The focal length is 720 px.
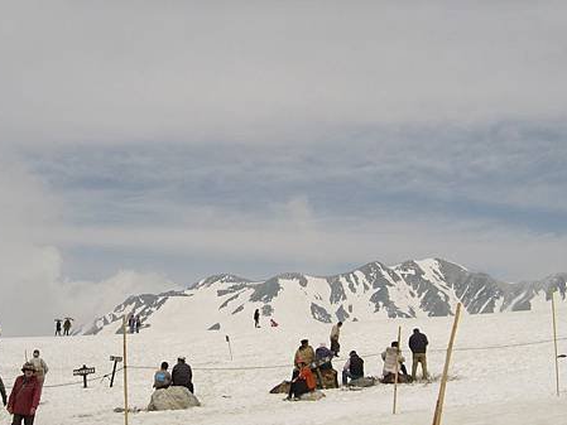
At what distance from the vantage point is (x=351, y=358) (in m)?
25.4

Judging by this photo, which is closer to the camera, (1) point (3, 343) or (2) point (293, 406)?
(2) point (293, 406)

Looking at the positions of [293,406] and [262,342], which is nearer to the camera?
[293,406]

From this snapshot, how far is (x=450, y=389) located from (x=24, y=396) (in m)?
13.0

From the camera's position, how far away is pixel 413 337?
25222 millimetres

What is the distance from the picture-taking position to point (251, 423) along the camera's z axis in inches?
723

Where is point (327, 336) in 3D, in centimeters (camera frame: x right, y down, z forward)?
(259, 726, 4226)

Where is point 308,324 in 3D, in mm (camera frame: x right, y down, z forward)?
(1711, 7633, 48912)

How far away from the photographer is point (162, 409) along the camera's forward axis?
22513 mm

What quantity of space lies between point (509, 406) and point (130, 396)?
15.7 metres

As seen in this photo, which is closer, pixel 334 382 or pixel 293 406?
pixel 293 406

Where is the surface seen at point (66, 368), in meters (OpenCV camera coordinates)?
(-11.18, 8.07, 37.07)

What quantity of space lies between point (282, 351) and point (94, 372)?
394 inches

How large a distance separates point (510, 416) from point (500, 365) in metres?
14.8

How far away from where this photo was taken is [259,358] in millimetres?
35243

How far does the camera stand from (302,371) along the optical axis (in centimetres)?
2275

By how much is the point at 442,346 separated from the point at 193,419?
18.2 m

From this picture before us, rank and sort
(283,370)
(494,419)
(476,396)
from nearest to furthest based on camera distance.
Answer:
(494,419)
(476,396)
(283,370)

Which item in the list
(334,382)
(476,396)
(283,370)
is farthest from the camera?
(283,370)

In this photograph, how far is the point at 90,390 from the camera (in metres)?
28.9

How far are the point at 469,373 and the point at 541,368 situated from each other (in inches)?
97.7

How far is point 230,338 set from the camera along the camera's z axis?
43.3 metres

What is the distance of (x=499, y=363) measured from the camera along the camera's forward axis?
2797 centimetres
